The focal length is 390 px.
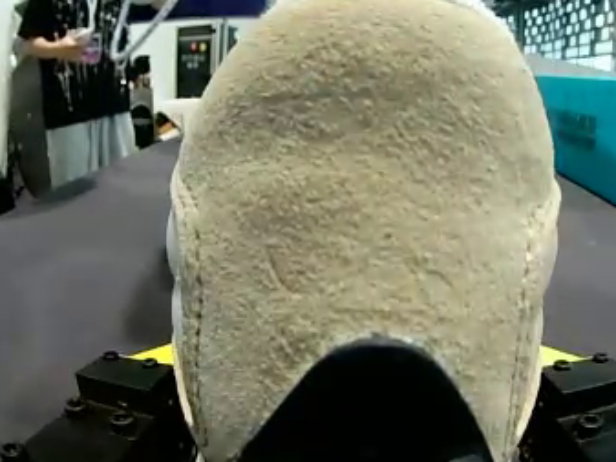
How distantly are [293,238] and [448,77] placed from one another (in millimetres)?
33

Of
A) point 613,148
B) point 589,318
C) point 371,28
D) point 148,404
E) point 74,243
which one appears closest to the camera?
point 371,28

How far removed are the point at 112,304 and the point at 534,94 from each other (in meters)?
0.205

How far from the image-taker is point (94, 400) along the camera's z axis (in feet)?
0.232

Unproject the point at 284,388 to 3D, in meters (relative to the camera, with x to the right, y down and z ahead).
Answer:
(-0.004, 0.024, 0.055)

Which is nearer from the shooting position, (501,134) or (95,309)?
(501,134)

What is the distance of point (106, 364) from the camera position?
80 millimetres

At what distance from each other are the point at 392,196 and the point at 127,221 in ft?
0.956

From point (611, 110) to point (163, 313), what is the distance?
0.463 m

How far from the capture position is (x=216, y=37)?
12.941 ft

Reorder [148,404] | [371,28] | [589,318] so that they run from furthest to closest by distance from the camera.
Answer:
[589,318] → [148,404] → [371,28]

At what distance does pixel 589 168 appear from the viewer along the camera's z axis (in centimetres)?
37.1

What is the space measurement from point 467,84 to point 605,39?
729.8 cm

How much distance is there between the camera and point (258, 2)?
1.642 metres

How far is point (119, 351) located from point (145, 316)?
1.12 inches

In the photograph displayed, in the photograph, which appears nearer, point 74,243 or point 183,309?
point 183,309

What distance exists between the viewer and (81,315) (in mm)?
174

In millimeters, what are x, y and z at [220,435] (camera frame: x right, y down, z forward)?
(-16, 35, 59)

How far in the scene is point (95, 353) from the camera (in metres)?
0.148

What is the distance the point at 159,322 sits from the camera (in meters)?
0.175

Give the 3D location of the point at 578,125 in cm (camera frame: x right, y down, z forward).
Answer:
(34.3, -13.1, 38.9)

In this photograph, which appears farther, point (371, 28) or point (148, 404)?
point (148, 404)

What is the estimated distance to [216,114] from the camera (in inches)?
2.33
